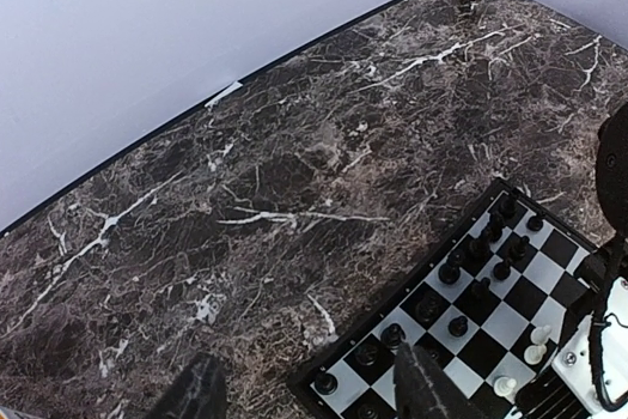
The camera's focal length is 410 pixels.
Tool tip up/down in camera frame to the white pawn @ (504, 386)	down
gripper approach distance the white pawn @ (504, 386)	9.4 centimetres
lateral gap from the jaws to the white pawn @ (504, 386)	15.1 centimetres right
